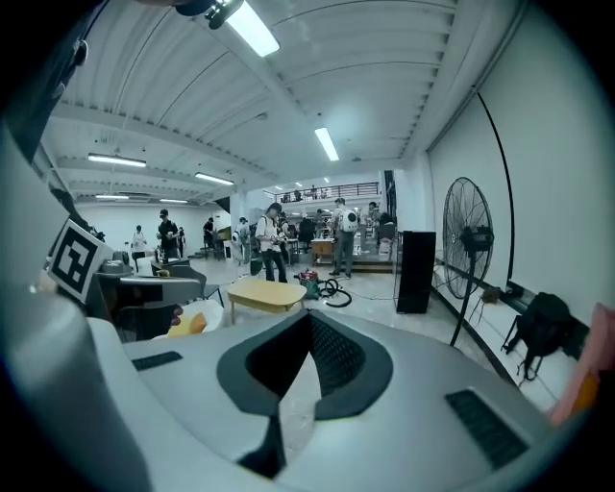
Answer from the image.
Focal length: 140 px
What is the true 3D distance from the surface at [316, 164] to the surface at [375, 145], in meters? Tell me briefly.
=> Estimated: 1.68 m.
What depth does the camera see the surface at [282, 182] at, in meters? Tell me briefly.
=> About 4.55 m from the camera.
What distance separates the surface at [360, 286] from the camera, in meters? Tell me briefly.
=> 2.63 m.
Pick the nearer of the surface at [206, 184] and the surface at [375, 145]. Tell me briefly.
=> Pretty sure it's the surface at [375, 145].
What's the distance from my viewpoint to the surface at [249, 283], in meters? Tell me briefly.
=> It's roughly 1.79 m from the lens.
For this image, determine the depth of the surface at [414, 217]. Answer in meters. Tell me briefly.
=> It's 2.97 m away.
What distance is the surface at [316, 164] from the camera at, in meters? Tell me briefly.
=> Close to 3.86 m.
